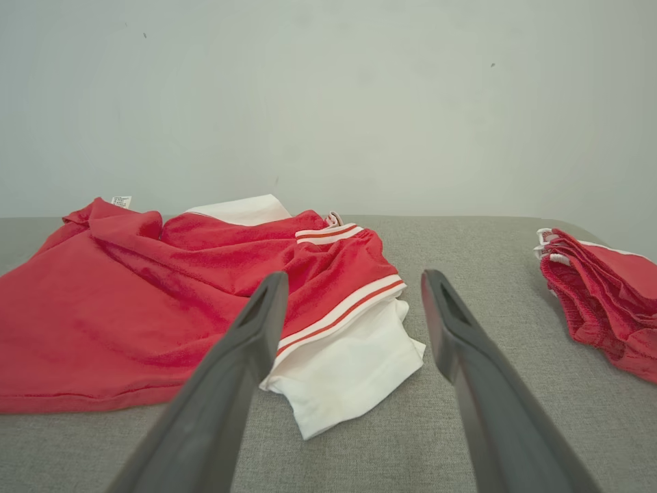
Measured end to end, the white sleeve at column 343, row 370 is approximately 0.091 m.
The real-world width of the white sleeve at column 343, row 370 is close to 0.061 m.
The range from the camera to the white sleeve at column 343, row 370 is 0.225 m.
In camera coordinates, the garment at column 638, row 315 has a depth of 0.231 m.
